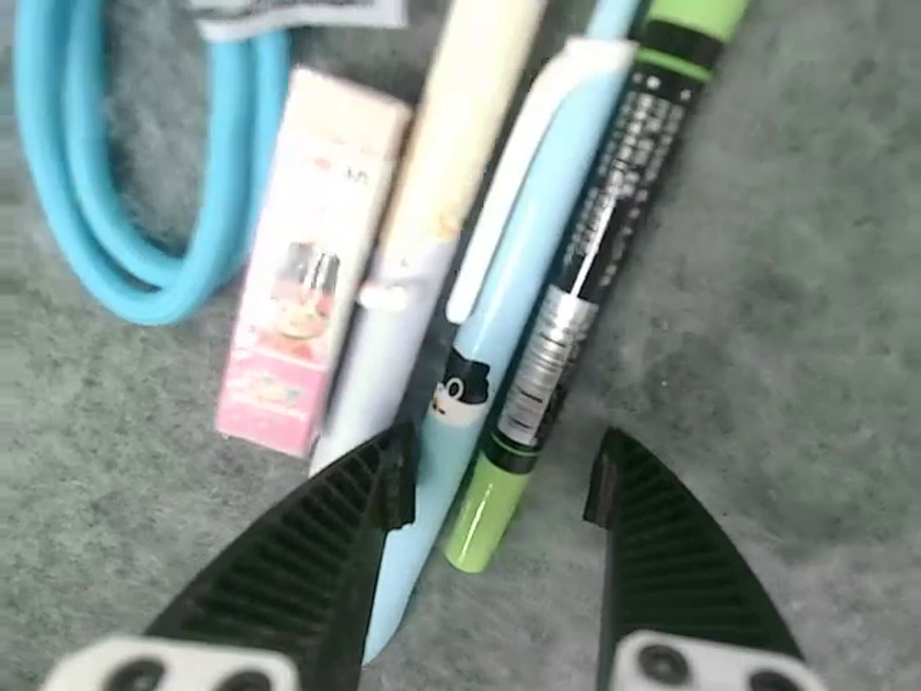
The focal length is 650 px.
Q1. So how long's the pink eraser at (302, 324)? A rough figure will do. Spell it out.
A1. six centimetres

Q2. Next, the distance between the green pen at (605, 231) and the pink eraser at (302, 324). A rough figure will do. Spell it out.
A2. five centimetres

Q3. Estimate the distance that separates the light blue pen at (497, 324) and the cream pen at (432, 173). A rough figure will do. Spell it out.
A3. three centimetres

